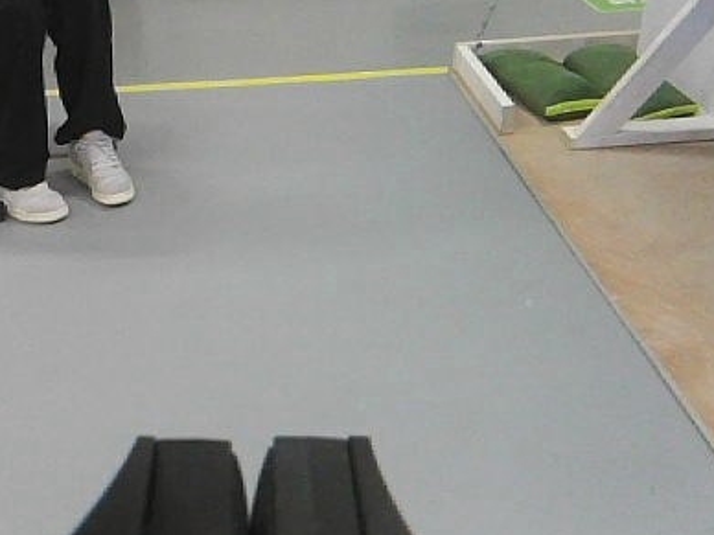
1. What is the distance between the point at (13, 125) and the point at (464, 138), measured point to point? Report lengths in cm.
116.0 cm
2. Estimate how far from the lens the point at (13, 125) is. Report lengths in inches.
76.4 in
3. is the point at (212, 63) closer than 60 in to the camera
no
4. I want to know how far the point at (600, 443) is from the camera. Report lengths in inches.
57.0 in
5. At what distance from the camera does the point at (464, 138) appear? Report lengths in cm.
245.4 cm
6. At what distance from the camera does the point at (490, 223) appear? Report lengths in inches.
80.8 in
